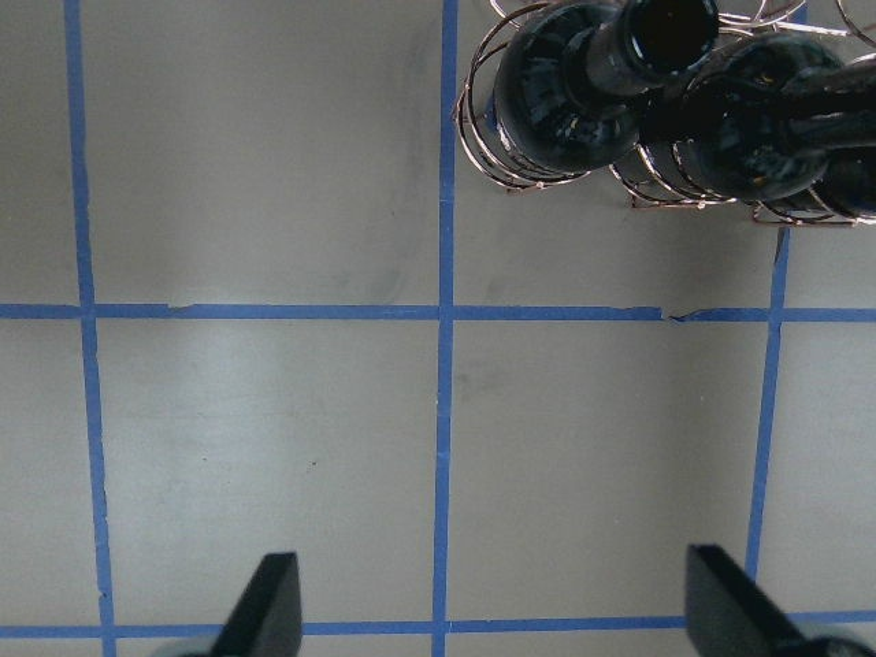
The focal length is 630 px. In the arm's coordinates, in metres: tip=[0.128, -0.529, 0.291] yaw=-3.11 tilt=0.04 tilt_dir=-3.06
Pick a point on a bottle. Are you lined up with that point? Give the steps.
Bottle: pixel (756, 126)
Going straight down, the gripper lands at: (441, 374)
Gap right in the picture ~ 0.126 m
Gap up in the picture ~ 0.131 m
Picture right, in the arm's axes = (cos(yaw), sin(yaw)) = (cos(-3.11), sin(-3.11)) = (-1.000, -0.032)
Picture up, in the arm's axes = (-sin(yaw), cos(yaw)) = (0.032, -1.000)
Move = gap right * picture right + gap up * picture up = 0.126 * (-1.000, -0.032) + 0.131 * (0.032, -1.000) = (-0.122, -0.135) m
New position = tip + move = (0.128, -0.529) + (-0.122, -0.135) = (0.006, -0.664) m
Length of the move = sqrt((-0.122)**2 + (-0.135)**2) = 0.182 m
Lined up (within 0.02 m)? 0.182 >= 0.02, so no
